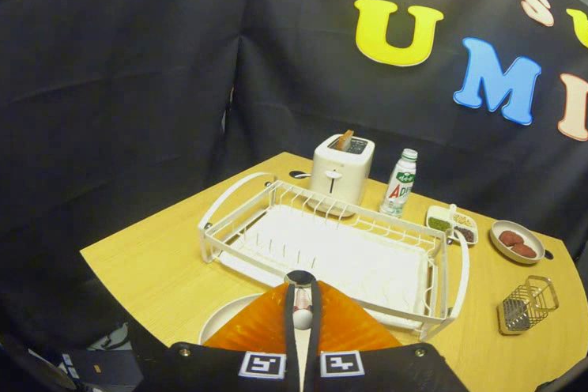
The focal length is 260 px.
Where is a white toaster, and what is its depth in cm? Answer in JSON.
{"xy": [341, 166], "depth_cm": 54.1}
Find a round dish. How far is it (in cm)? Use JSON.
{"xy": [503, 225], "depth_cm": 62.9}
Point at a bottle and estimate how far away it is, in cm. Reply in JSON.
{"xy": [401, 179], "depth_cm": 57.4}
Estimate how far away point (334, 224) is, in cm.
55.5
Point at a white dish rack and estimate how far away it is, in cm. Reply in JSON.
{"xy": [376, 254], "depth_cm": 47.8}
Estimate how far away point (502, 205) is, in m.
0.819
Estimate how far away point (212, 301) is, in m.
0.341
